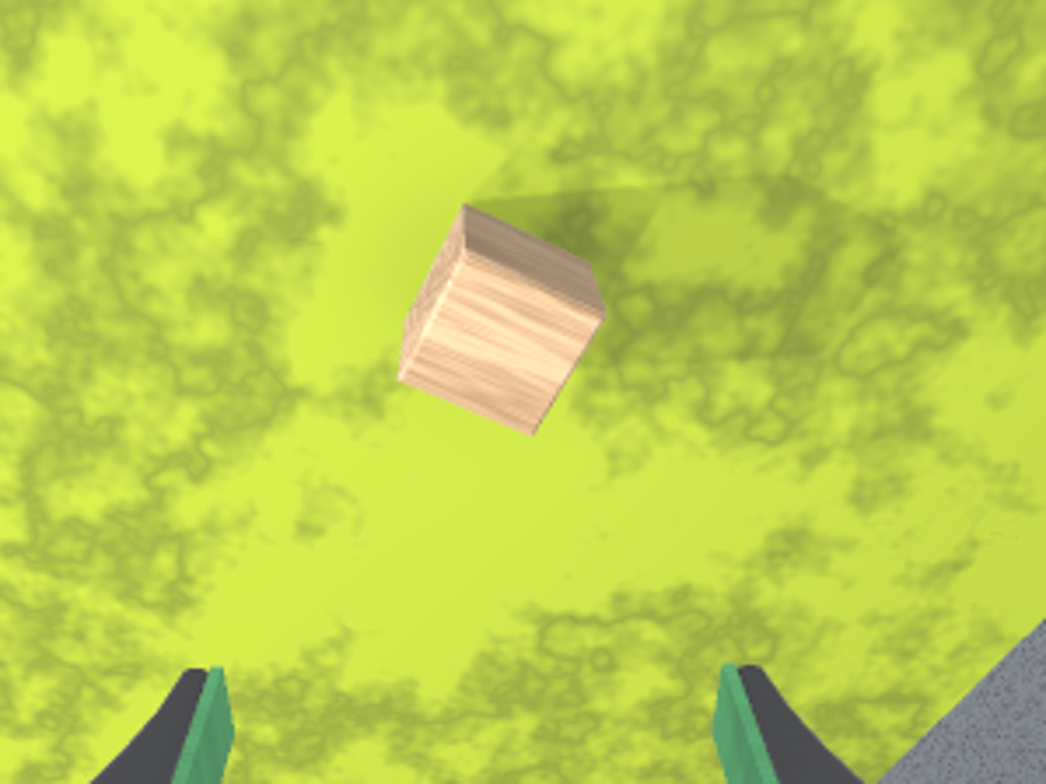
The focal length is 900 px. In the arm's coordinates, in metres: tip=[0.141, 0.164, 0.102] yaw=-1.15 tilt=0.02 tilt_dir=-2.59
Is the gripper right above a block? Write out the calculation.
Block: at (498, 323)
Spot straight below the gripper: (466, 327)
Offset right in the image ~ 0.008 m
Offset up in the image ~ 0.001 m
Image right, in the arm's axes = (cos(yaw), sin(yaw)) = (cos(-1.15), sin(-1.15)) = (0.408, -0.913)
Image up, in the arm's axes = (-sin(yaw), cos(yaw)) = (0.913, 0.408)
Move = offset right * image right + offset up * image up = 0.008 * (0.408, -0.913) + 0.001 * (0.913, 0.408) = (0.004, -0.007) m
Goal = tip + move = (0.141, 0.164) + (0.004, -0.007) = (0.145, 0.157) m
Length of the move = sqrt(0.004**2 + (-0.007)**2) = 0.008 m
Lined up (within 0.02 m)? 0.008 < 0.02, so yes
